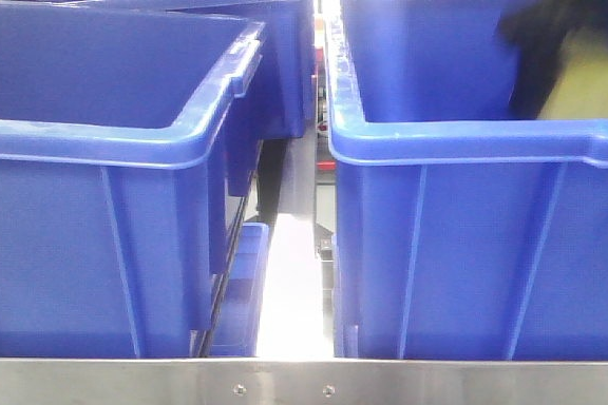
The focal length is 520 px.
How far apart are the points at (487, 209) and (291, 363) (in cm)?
14.9
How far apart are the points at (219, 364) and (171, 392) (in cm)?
4.2
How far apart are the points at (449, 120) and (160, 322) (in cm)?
52.3
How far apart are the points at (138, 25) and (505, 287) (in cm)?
45.4
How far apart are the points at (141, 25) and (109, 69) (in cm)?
6.0
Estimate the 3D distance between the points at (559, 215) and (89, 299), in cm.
27.6
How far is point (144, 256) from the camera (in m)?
0.30
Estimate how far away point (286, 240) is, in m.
0.45
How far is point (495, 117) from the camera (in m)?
0.70
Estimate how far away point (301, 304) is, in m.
0.38
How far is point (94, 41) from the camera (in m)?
0.55
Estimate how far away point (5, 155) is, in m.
0.25
